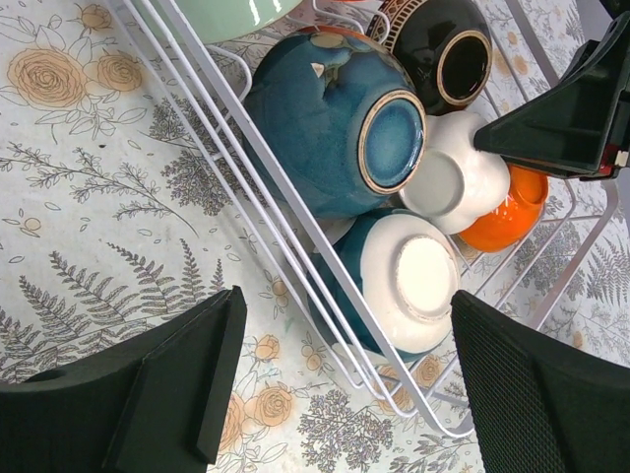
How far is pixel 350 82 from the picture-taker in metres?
0.226

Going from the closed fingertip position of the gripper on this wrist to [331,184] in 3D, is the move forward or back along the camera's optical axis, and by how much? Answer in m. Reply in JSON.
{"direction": "forward", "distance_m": 0.094}

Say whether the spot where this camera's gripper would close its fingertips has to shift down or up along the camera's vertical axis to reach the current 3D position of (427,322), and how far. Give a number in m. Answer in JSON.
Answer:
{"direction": "down", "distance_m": 0.035}

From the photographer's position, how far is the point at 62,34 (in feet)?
0.930

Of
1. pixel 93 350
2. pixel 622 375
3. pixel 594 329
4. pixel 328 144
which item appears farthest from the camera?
pixel 594 329

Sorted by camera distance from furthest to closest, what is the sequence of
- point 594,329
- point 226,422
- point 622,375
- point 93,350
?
point 594,329 → point 226,422 → point 93,350 → point 622,375

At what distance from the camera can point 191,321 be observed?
0.362 feet

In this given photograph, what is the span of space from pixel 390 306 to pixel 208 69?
0.164 metres

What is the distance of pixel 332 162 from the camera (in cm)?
23.3

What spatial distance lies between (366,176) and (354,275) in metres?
0.063

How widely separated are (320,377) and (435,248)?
130mm

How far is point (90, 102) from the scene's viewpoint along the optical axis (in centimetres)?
28.3

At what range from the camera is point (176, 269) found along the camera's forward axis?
286 mm

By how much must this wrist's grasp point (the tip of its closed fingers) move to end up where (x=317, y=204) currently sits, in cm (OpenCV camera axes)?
(-0.9, -4.0, 10.9)

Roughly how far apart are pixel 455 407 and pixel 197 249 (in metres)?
0.264

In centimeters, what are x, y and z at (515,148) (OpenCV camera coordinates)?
(13.7, -6.0, 27.9)

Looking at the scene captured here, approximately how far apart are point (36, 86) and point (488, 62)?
309 mm

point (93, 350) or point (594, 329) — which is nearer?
point (93, 350)

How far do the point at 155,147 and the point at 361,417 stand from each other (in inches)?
9.82

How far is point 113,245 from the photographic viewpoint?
27.1 cm

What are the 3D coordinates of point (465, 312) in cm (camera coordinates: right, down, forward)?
(4.6, 2.3, 12.5)

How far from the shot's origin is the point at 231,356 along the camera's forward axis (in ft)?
0.446

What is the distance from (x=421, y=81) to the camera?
31.7 cm

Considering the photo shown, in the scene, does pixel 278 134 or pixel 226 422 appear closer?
pixel 278 134

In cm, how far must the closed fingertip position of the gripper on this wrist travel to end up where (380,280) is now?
11.4

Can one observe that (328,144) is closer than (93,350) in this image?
Yes

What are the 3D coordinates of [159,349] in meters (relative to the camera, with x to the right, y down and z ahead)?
(-0.033, 0.024, 0.092)
